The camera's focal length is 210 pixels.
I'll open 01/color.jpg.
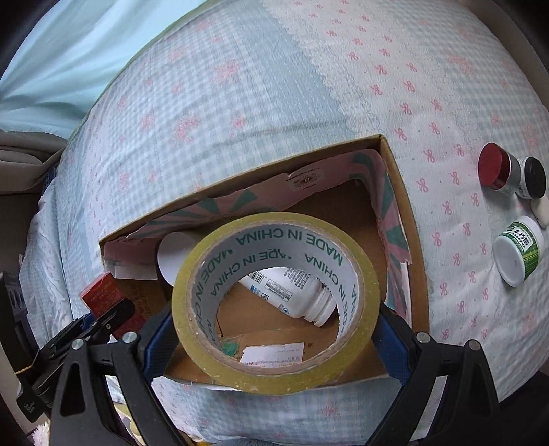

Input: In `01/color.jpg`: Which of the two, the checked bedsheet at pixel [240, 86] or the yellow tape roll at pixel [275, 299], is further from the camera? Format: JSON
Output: {"answer": "checked bedsheet"}
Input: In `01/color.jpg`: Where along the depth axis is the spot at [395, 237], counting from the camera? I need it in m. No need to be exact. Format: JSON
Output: {"answer_m": 0.13}
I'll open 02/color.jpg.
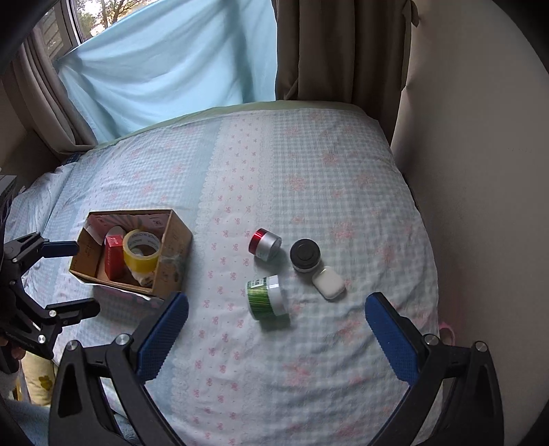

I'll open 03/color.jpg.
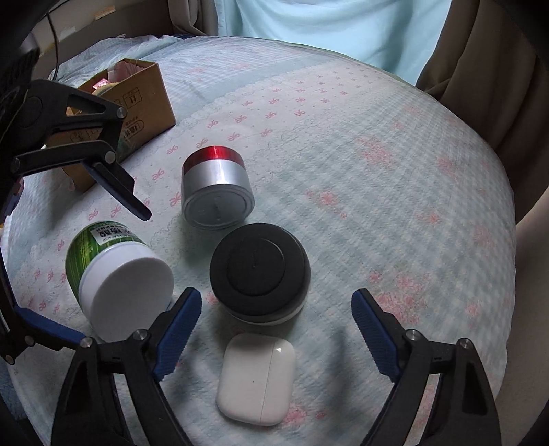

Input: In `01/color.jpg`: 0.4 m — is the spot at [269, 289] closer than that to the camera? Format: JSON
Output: {"answer": true}
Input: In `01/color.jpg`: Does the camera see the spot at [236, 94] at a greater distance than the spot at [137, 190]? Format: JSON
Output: {"answer": false}
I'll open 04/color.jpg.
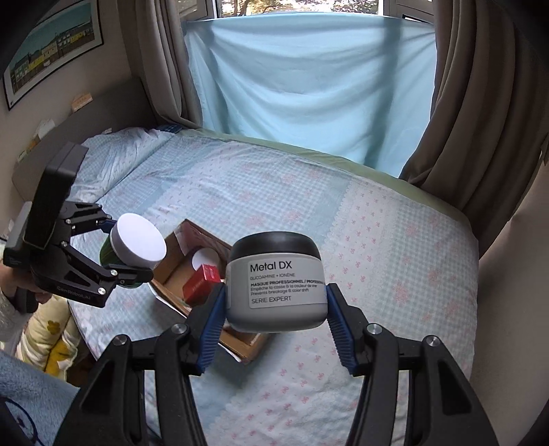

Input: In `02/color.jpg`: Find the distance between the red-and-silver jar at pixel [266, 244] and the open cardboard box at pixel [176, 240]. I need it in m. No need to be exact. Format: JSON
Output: {"answer_m": 0.17}
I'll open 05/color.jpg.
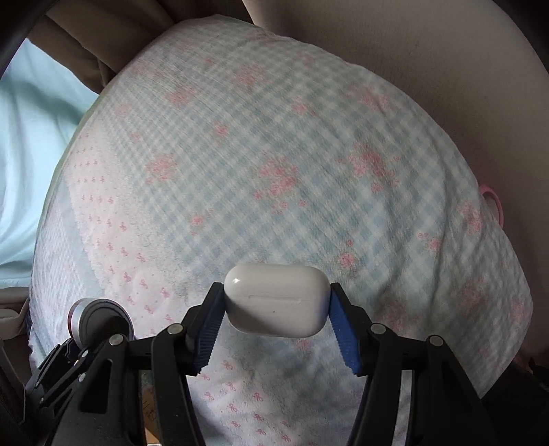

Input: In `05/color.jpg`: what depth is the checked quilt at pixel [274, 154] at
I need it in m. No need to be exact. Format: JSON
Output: {"answer_m": 0.21}
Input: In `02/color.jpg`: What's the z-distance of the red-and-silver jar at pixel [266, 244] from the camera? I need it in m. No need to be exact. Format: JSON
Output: {"answer_m": 0.36}
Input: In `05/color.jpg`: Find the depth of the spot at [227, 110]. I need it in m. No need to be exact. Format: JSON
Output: {"answer_m": 0.22}
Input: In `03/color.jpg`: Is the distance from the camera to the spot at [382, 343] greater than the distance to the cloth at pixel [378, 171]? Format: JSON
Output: {"answer": false}
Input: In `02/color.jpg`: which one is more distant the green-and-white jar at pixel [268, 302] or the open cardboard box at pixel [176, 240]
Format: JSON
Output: {"answer": "open cardboard box"}
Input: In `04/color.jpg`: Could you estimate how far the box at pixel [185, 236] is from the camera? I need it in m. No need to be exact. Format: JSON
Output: {"answer_m": 0.50}
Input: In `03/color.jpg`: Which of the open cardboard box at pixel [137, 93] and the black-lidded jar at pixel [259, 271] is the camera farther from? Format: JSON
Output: {"answer": "open cardboard box"}
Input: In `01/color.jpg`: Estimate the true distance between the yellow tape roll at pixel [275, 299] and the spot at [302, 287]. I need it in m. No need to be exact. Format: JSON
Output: {"answer_m": 0.03}
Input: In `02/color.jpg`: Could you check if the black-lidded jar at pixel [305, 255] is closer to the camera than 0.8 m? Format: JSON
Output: {"answer": true}
